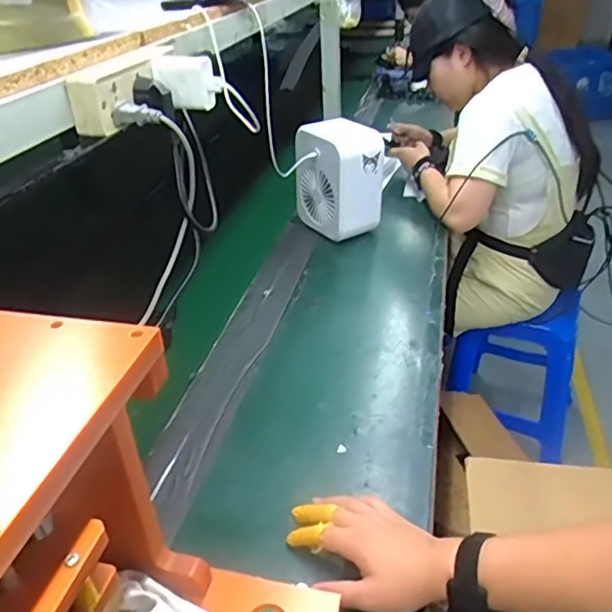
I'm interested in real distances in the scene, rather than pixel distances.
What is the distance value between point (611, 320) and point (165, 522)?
1.796m

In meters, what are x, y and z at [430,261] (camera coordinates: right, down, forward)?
(0.249, -0.089, 1.161)

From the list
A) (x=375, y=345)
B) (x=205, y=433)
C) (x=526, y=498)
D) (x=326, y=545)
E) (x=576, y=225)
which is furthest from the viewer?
(x=576, y=225)

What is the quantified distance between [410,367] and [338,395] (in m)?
0.131

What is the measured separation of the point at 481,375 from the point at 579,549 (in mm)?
1636

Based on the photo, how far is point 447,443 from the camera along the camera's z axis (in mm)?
1372

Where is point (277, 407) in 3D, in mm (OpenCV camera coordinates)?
(-38, 135, 775)

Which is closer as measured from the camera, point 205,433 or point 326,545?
point 326,545

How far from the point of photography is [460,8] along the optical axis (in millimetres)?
1412

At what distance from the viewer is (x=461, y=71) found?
141.3cm

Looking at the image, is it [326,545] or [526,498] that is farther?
[526,498]

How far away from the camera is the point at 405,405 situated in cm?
79.5

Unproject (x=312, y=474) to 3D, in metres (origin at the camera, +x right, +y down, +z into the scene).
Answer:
(0.007, 0.196, 0.679)

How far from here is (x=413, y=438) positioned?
74.1 cm

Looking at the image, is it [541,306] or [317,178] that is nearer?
[317,178]

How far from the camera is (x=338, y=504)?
23.81 inches

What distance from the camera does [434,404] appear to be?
2.596 ft

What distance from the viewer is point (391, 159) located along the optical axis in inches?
69.40

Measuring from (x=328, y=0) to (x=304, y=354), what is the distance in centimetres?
120.6

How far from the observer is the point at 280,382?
81.7 centimetres

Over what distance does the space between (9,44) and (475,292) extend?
1195mm

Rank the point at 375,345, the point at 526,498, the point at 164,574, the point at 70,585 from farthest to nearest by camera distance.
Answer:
the point at 526,498 > the point at 375,345 > the point at 164,574 > the point at 70,585

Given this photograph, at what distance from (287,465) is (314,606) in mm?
265
